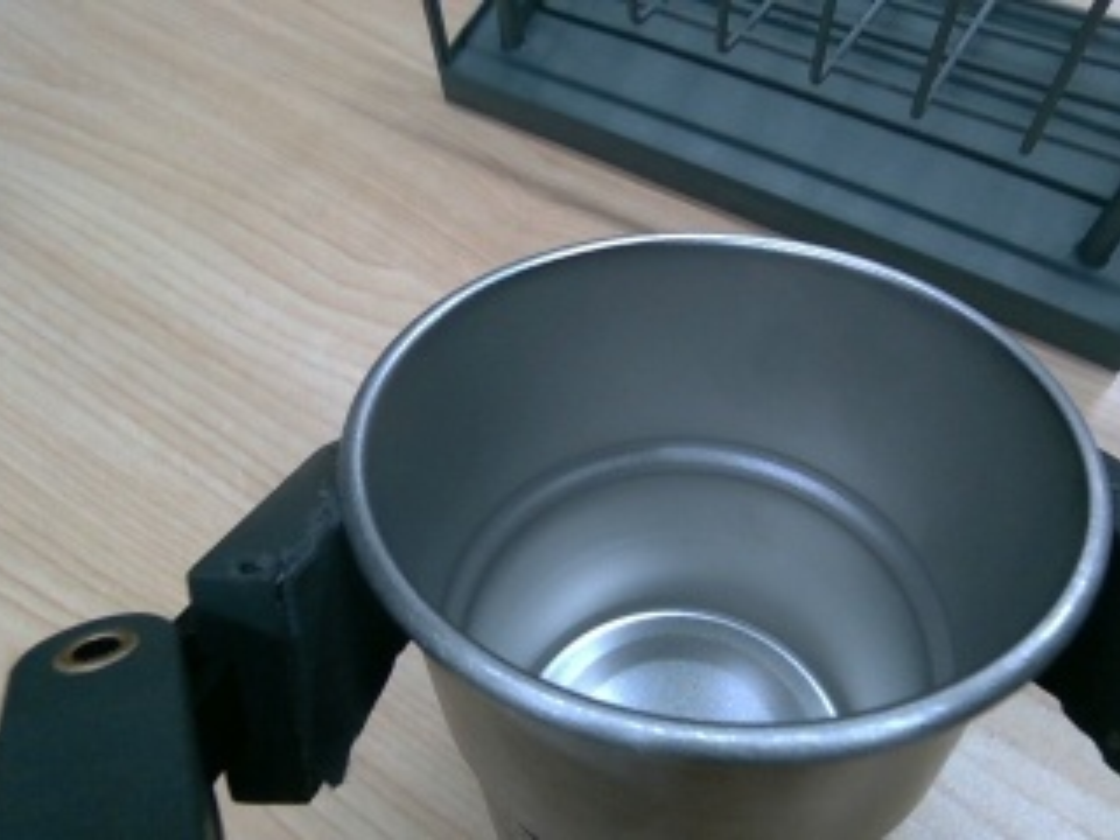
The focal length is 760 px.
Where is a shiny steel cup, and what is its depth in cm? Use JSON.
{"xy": [726, 505], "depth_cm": 11.9}
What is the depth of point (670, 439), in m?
0.114
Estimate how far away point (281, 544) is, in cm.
6.6
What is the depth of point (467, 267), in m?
0.224
